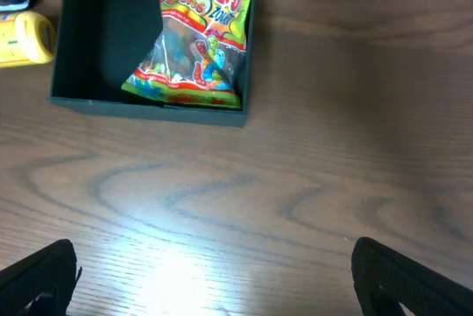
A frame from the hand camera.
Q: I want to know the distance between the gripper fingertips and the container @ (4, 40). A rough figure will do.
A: 0.35m in a straight line.
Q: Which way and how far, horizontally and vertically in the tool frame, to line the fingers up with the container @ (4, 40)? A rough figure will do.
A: It's 0.23m left and 0.06m up in the gripper's frame.
